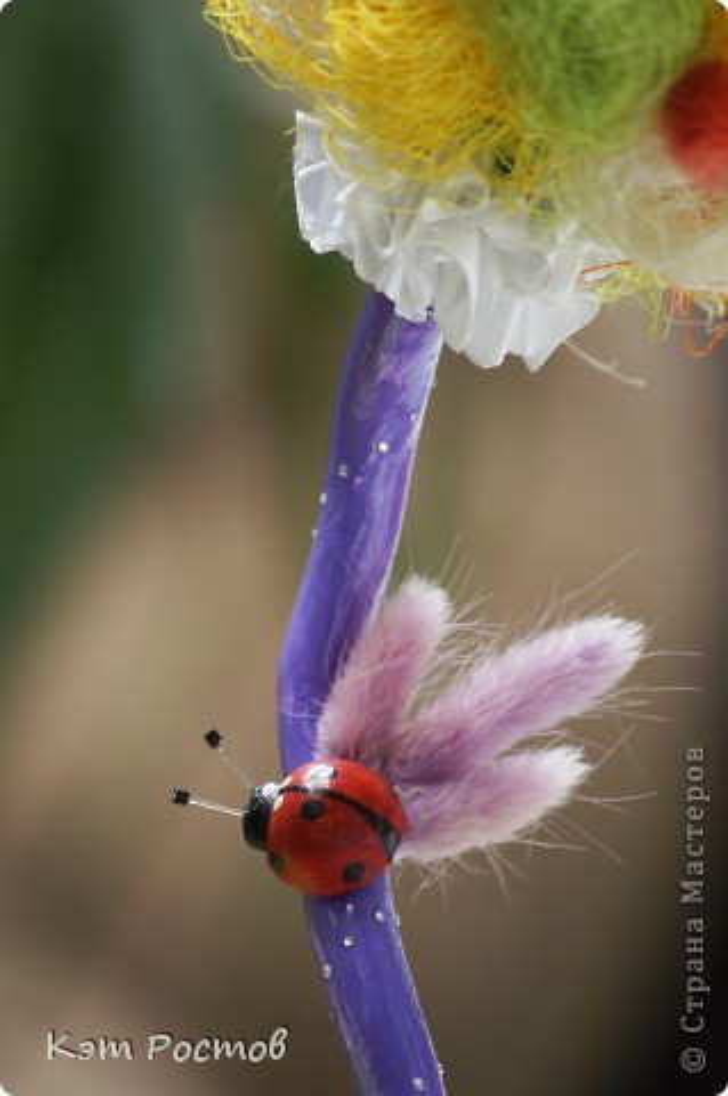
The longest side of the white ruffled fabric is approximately 1.6 in.
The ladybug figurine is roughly 0.7 in across.
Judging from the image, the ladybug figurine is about 1.2 in long.
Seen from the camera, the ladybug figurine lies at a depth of 12.4 in.
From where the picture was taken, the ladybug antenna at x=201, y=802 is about 13.4 in away.
